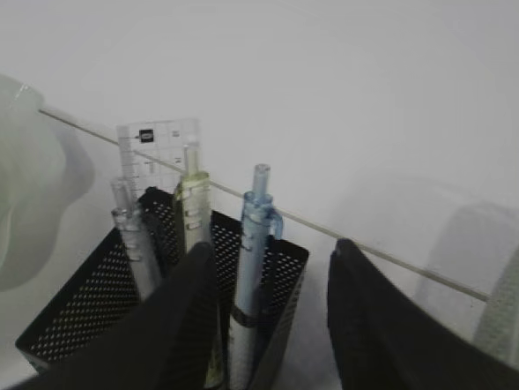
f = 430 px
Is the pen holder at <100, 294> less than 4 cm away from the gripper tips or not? no
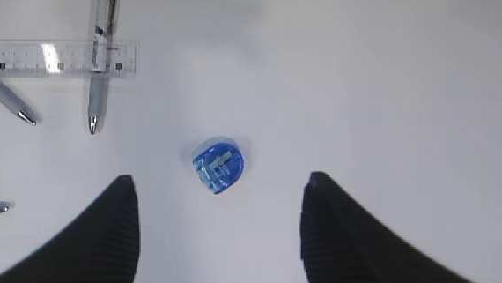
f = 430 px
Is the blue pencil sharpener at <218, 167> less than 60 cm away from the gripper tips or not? yes
